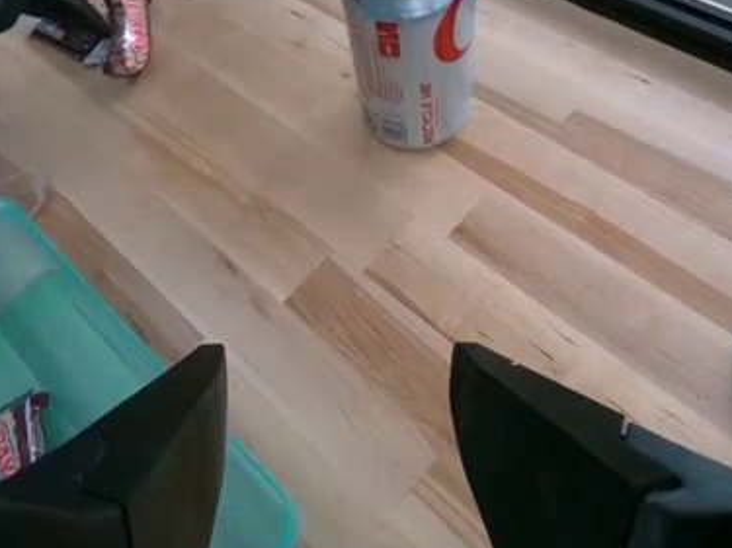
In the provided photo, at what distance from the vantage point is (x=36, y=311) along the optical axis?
0.376 m

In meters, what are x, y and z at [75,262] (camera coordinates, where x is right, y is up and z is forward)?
(-0.188, 0.008, 0.390)

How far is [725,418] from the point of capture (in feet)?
1.039

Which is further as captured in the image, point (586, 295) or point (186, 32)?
point (186, 32)

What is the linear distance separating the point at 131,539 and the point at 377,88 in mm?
318

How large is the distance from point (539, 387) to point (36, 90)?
488 millimetres

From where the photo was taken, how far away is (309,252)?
1.231 ft

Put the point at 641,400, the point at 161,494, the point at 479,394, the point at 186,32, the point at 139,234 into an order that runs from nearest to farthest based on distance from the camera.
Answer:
1. the point at 161,494
2. the point at 479,394
3. the point at 641,400
4. the point at 139,234
5. the point at 186,32

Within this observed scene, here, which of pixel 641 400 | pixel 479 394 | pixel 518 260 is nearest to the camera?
pixel 479 394

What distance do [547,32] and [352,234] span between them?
18.8cm

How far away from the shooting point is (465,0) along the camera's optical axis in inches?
11.97

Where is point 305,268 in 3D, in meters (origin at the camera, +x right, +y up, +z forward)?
(-0.036, 0.004, 0.371)

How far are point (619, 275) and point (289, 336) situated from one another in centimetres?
17.8

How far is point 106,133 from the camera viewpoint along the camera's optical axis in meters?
0.432

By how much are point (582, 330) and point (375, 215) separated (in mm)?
129

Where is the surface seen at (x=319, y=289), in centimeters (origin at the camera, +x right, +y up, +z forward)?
(-2.8, -0.9, 36.5)

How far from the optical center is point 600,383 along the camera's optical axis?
1.078 feet

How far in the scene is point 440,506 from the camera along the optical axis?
312 mm

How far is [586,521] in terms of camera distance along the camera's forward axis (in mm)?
70

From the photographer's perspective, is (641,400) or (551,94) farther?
(551,94)

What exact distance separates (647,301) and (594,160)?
8.8 centimetres

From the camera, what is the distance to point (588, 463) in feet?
0.229

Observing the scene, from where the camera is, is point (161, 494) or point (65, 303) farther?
point (65, 303)
